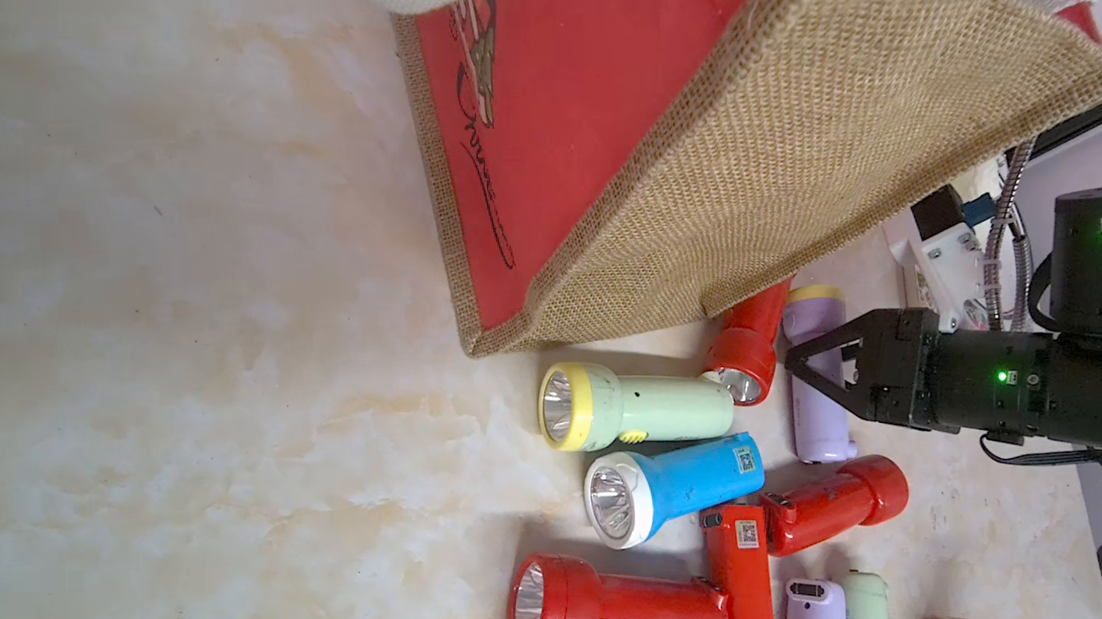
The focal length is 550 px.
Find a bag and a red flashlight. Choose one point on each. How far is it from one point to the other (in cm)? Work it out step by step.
Bag: pixel (705, 88), depth ~ 13.5 cm
Red flashlight: pixel (864, 492), depth ~ 39.1 cm
Offset in the image plane ~ 20.9 cm
Depth offset = 39.1 - 13.5 = 25.6 cm
Straight-line distance = sqrt(offset in the image plane**2 + depth offset**2) = sqrt(20.9**2 + 25.6**2) = 33.0 cm
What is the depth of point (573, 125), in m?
0.185
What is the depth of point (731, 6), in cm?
12.4
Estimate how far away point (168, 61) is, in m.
0.257
